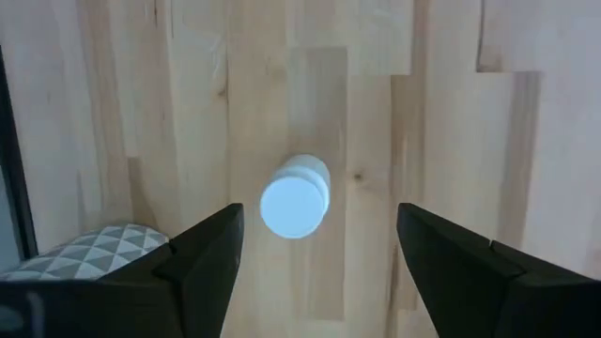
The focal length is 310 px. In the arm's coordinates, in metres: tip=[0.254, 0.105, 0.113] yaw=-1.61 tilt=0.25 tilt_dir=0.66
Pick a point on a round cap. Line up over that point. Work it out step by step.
Round cap: at (293, 203)
Going straight down, the gripper lands at: (338, 166)
Error right in the image ≈ -0.022 m
Error up in the image ≈ -0.009 m
Image right, in the arm's axes = (cos(yaw), sin(yaw)) = (cos(-1.61), sin(-1.61)) = (-0.039, -0.999)
Image up, in the arm's axes = (-sin(yaw), cos(yaw)) = (0.999, -0.039)
Move = error right * image right + error up * image up = -0.022 * (-0.039, -0.999) + (-0.009) * (0.999, -0.039) = (-0.008, 0.022) m
Target = tip + move = (0.254, 0.105) + (-0.008, 0.022) = (0.246, 0.127) m
Length of the move = sqrt((-0.008)^2 + 0.022^2) = 0.023 m
Already lined up (within 0.02 m)? 0.023 >= 0.02, so no
